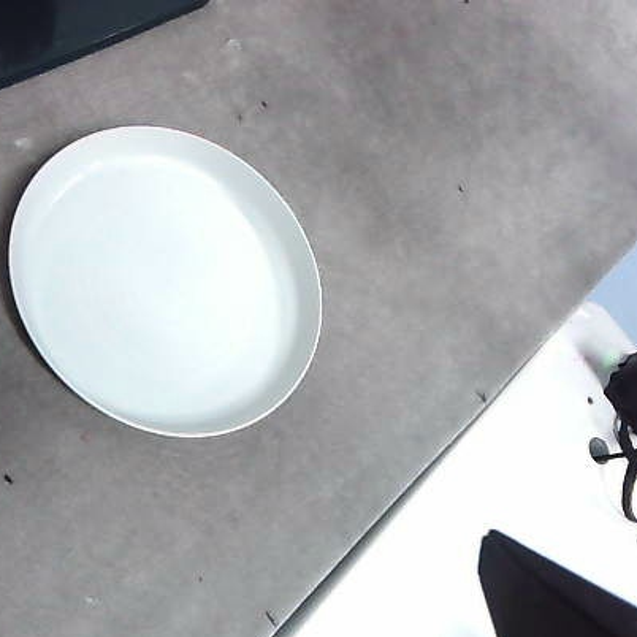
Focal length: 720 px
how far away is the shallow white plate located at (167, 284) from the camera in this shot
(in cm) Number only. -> 42.1
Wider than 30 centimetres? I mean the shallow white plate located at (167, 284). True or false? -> False.
